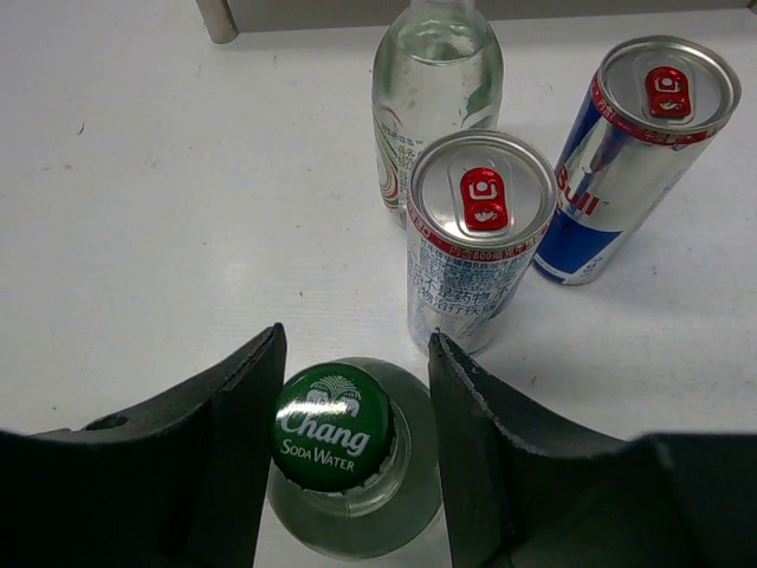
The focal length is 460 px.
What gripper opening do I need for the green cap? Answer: roughly 2.2 centimetres
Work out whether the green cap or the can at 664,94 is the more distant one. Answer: The can is deeper.
